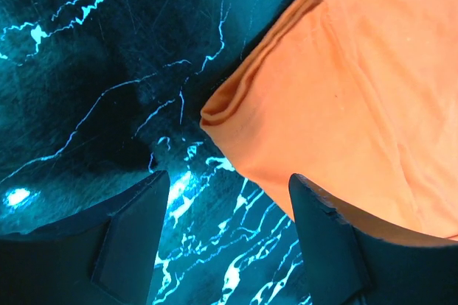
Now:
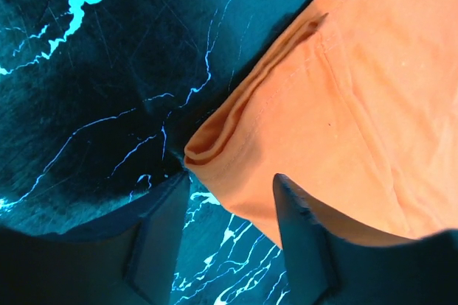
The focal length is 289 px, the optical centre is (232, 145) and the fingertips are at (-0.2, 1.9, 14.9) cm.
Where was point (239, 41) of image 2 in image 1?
[250, 12]
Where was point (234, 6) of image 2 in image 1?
out of view
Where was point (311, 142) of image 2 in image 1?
[319, 113]
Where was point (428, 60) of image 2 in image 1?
[433, 37]
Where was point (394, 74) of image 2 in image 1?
[399, 49]
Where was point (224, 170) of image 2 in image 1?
[237, 132]
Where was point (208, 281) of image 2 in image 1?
[222, 247]
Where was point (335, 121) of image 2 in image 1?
[342, 93]
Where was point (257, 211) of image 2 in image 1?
[269, 177]
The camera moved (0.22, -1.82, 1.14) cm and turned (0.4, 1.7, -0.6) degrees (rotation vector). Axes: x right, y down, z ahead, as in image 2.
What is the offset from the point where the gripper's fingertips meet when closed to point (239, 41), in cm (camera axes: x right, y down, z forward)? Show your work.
Same point in image 1: (250, 12)
Lens distortion: small
Without the rotation = (250, 12) rotated by (-0.4, -1.7, 0.6) degrees = (243, 15)
Shift in y = 15 - 41 = -26 px
Pixels from centre = 15 - 145 = -130 px
Depth = (focal length * move down - pixels from centre * move ahead) / shift = (289 * (-1.82) - (-130) * 1.14) / (-26) = (-525.98 - (-148.2)) / (-26) = -377.78 / (-26) = 14.5 cm
Right of the camera = (x - centre x) * depth / focal length = (239 - 232) * 14.5 / 289 = 0.4 cm
Down from the camera = (y - centre y) * depth / focal length = (41 - 145) * 14.5 / 289 = -5.2 cm
From the fingertips = (right, down, depth) - fingertips = (0.4, -5.2, 14.5) - (-0.2, 1.9, 14.9) = (0.6, -7.1, -0.4) cm
Between the fingers? no
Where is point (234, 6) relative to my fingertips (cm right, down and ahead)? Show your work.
Same point in image 1: out of view, so can't triangulate
Estimated depth ≈ 13.3 cm
Right of the camera = (x - centre x) * depth / focal length = (234 - 232) * 13.3 / 289 = 0.1 cm
Down from the camera = (y - centre y) * depth / focal length = (6 - 145) * 13.3 / 289 = -6.4 cm
From the fingertips = (right, down, depth) - fingertips = (0.1, -6.4, 13.3) - (-0.2, 1.9, 14.9) = (0.3, -8.3, -1.6) cm
Between the fingers? no
